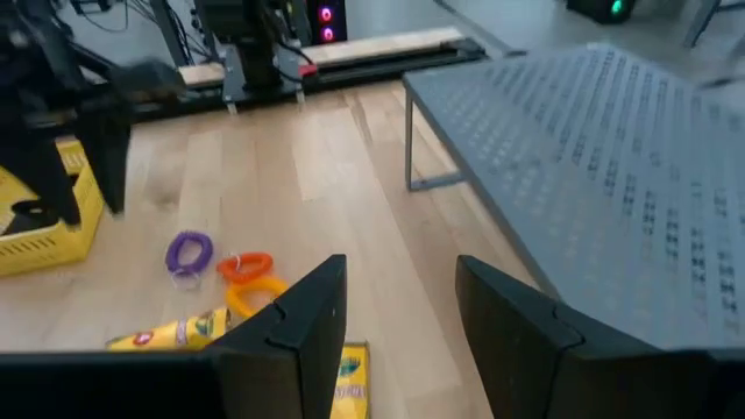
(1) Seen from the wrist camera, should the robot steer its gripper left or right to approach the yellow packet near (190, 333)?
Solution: left
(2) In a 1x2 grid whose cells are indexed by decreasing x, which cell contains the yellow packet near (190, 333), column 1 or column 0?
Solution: column 1
